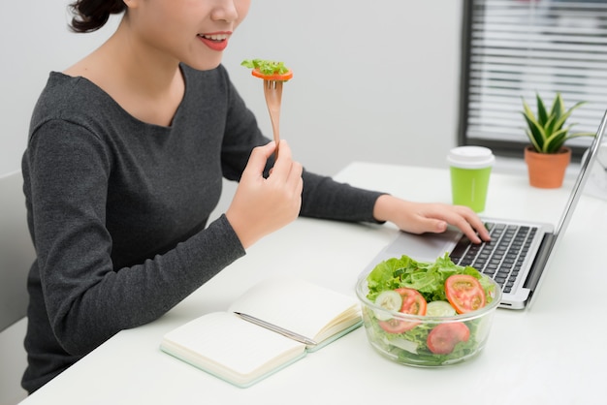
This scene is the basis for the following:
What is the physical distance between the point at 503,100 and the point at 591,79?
0.96ft

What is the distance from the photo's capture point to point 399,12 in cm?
246

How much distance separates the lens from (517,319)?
104 cm

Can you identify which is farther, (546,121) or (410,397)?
(546,121)

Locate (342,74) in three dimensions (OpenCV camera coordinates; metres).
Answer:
(0.14, -0.44, 2.59)

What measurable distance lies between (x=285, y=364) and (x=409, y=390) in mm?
158

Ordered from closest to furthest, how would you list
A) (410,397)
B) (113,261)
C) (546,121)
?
(410,397) → (113,261) → (546,121)

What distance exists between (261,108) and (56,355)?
1621mm

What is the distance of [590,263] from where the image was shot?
1242 millimetres

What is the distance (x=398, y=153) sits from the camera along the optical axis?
261cm

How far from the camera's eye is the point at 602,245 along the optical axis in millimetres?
1318

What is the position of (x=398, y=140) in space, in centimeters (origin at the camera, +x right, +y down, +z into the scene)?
(33, -22, 259)

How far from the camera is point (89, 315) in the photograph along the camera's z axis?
3.34 feet

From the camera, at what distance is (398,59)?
2506mm

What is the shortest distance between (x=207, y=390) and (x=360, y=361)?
195 mm

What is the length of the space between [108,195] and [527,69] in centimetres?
179

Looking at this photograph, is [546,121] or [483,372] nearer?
[483,372]

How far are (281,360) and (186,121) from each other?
0.58 m

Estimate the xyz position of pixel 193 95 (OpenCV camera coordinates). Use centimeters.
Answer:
(-21, -20, 140)

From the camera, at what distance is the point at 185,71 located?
1.42 meters

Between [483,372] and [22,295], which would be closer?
[483,372]

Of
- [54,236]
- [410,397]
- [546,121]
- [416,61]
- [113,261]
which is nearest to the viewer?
[410,397]

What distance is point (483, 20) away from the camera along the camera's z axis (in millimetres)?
2537
